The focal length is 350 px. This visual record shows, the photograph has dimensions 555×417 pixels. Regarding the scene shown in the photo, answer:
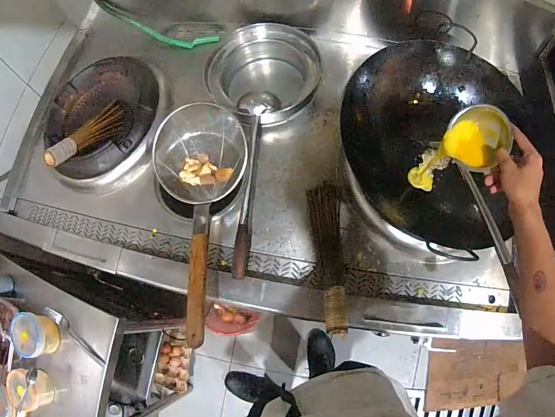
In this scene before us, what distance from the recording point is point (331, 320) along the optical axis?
2.112 feet

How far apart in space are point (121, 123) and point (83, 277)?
1.482ft

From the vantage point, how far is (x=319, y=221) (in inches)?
30.26

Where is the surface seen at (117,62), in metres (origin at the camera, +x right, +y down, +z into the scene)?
(-0.484, -0.434, 0.914)

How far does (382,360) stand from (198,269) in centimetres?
107.3

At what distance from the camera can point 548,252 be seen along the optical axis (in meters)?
0.361

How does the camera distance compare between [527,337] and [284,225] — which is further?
[284,225]

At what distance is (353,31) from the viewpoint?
0.915 meters

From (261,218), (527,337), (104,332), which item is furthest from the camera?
(261,218)

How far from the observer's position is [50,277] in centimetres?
87.7

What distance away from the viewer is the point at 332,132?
86.7 cm

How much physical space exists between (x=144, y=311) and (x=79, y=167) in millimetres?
482

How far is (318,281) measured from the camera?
75.6cm

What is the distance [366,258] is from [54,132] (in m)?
0.954

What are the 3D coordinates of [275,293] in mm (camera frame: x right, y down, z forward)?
(-4, 178, 729)

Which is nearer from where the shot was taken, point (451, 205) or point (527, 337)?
point (527, 337)

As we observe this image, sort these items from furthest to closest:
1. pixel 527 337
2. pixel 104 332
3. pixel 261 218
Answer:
pixel 261 218, pixel 104 332, pixel 527 337

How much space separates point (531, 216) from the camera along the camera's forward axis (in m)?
0.391

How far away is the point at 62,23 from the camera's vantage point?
3.231ft

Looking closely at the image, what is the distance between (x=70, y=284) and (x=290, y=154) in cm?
74.1

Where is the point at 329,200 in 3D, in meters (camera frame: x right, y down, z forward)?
(0.114, -0.018, 0.768)

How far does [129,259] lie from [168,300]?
0.342m

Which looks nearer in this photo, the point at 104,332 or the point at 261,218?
the point at 104,332
